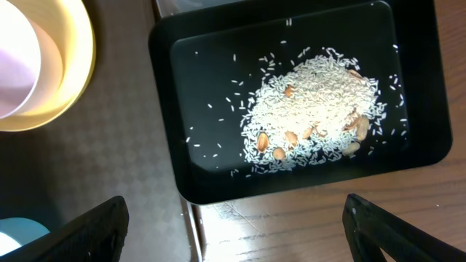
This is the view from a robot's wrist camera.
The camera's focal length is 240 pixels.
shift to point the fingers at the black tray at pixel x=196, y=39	Left by 39 mm, then up by 54 mm.
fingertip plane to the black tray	208 mm.
